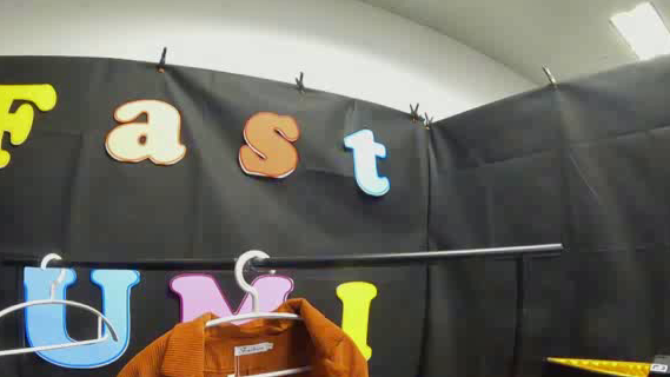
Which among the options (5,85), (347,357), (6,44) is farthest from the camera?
(6,44)

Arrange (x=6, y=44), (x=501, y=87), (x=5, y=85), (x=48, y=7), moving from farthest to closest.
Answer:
(x=501, y=87)
(x=48, y=7)
(x=6, y=44)
(x=5, y=85)

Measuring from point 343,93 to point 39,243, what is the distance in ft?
4.001

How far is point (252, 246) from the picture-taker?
104.8cm

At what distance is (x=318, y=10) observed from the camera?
2039mm

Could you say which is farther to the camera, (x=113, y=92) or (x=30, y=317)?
(x=113, y=92)

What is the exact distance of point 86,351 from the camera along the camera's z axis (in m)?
0.706

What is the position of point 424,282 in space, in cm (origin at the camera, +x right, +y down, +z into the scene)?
(31.7, 34.6, 123.0)

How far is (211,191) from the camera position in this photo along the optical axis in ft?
3.421

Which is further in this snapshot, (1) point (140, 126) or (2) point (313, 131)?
(2) point (313, 131)

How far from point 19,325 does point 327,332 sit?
2.647 ft

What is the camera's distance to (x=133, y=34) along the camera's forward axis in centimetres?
142.1

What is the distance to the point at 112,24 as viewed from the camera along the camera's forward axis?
1391 millimetres

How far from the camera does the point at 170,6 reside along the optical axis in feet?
5.220

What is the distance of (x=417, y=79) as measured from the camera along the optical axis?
80.54 inches

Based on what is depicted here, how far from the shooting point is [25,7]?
1.190 metres

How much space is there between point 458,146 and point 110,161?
3.660 ft

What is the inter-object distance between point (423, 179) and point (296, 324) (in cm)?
101.9

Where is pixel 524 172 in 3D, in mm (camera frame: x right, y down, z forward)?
(651, -82, 1170)

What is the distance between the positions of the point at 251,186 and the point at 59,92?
703mm

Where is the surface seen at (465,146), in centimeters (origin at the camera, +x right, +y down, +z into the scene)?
(46.4, -17.4, 126.7)

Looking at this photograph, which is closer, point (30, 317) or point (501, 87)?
point (30, 317)

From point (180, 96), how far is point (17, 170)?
1.881 feet
